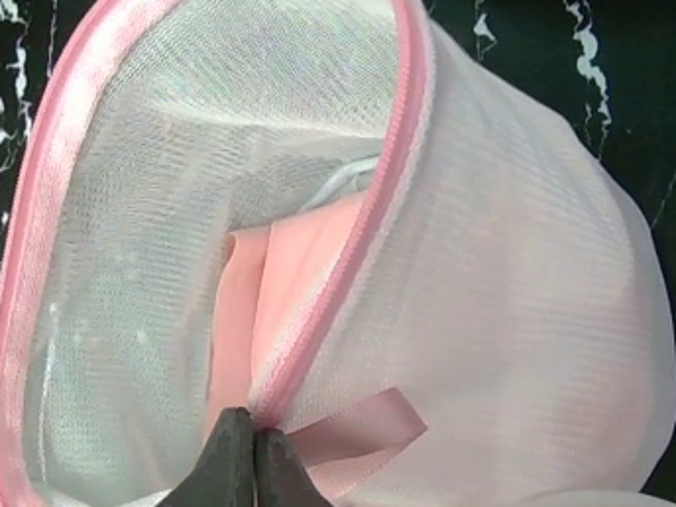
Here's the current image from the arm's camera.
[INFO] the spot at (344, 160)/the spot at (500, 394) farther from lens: The spot at (344, 160).
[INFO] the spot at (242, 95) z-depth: 21.4cm.
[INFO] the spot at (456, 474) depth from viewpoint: 18.0cm.
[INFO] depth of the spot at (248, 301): 25.6cm.
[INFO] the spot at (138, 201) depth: 22.6cm.
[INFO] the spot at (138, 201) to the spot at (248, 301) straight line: 5.2cm.
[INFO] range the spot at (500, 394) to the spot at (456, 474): 2.2cm.
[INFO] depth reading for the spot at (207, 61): 20.5cm.
